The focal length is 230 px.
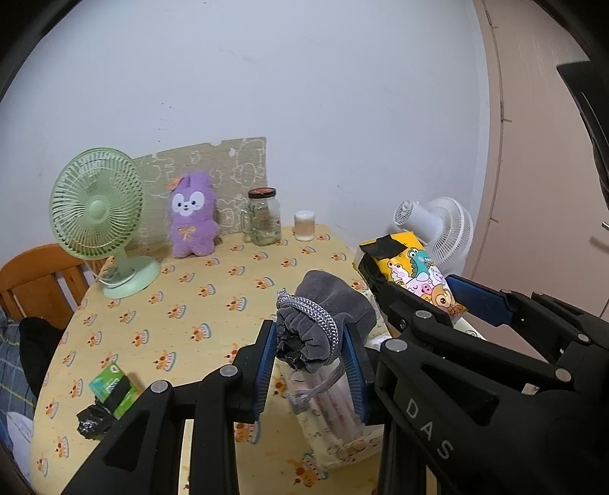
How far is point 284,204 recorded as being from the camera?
2.269ft

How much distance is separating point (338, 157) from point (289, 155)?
0.516 ft

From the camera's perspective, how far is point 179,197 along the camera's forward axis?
20.30 inches

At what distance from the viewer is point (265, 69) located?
46.8cm

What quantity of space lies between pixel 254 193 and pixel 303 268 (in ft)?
0.717

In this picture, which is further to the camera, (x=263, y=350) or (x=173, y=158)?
(x=173, y=158)

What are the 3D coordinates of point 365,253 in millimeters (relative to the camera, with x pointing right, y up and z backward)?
(37, 8, -145)

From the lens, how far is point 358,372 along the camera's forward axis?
0.241ft

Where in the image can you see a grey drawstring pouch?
(324, 316)

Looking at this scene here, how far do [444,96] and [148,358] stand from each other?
1.206m

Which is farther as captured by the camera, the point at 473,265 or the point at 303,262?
the point at 473,265

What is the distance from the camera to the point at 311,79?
518mm

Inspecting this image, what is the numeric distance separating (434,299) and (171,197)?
2.045ft

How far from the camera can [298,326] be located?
10.5 cm

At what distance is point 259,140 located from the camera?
57.4 centimetres

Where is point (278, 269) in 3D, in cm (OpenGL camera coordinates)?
(-6.2, -0.5, -50.4)

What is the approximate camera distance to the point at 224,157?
0.566 metres

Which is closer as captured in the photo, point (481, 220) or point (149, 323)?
point (149, 323)
